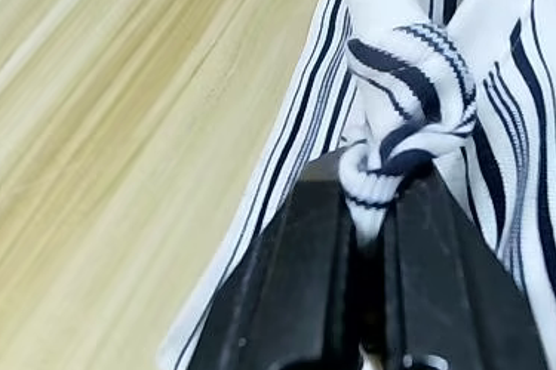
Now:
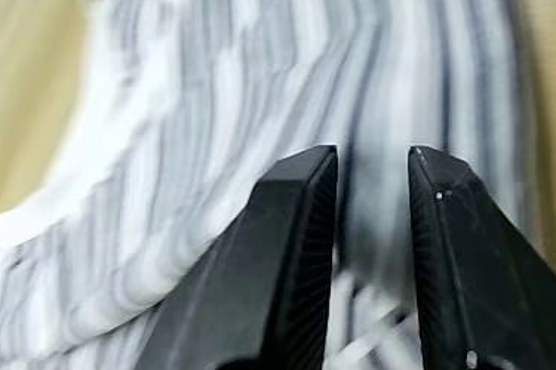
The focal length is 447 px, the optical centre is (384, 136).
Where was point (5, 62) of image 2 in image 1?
out of view
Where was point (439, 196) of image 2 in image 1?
on the gripper
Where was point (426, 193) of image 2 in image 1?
on the gripper
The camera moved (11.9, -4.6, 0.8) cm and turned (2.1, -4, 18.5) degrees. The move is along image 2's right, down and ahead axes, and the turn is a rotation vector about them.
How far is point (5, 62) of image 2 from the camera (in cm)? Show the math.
Same point in image 1: out of view, so can't triangulate
Depth by eye: about 33.1 cm
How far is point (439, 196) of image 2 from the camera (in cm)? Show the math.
Same point in image 1: it moves with the camera, so can't triangulate
Depth by eye: about 7.2 cm
